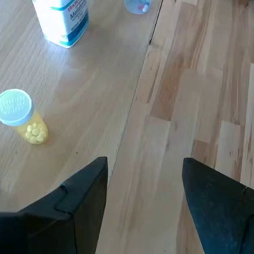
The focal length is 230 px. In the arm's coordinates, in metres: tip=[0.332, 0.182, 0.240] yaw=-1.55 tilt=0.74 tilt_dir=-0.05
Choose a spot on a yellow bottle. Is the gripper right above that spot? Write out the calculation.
Yellow bottle: pixel (18, 116)
Where the gripper would land: (125, 205)
Offset right in the picture ≈ -0.085 m
Offset up in the picture ≈ 0.046 m
Picture right, in the arm's axes = (cos(yaw), sin(yaw)) = (cos(-1.55), sin(-1.55)) = (0.021, -1.000)
Picture up, in the arm's axes = (-sin(yaw), cos(yaw)) = (1.000, 0.021)
Move = offset right · picture right + offset up · picture up = -0.085 · (0.021, -1.000) + 0.046 · (1.000, 0.021) = (0.044, 0.086) m
New position = tip + move = (0.332, 0.182) + (0.044, 0.086) = (0.376, 0.268) m
Length of the move = √(0.044² + 0.086²) = 0.097 m
Lined up (within 0.02 m)? 0.097 ≥ 0.02, so no
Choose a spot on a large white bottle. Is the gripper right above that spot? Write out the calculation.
Large white bottle: pixel (64, 18)
Where the gripper would land: (125, 205)
Offset right in the picture ≈ -0.067 m
Offset up in the picture ≈ 0.154 m
Picture right, in the arm's axes = (cos(yaw), sin(yaw)) = (cos(-1.55), sin(-1.55)) = (0.021, -1.000)
Picture up, in the arm's axes = (-sin(yaw), cos(yaw)) = (1.000, 0.021)
Move = offset right · picture right + offset up · picture up = -0.067 · (0.021, -1.000) + 0.154 · (1.000, 0.021) = (0.153, 0.070) m
New position = tip + move = (0.332, 0.182) + (0.153, 0.070) = (0.485, 0.252) m
Length of the move = √(0.153² + 0.070²) = 0.168 m
Lined up (within 0.02 m)? 0.168 ≥ 0.02, so no
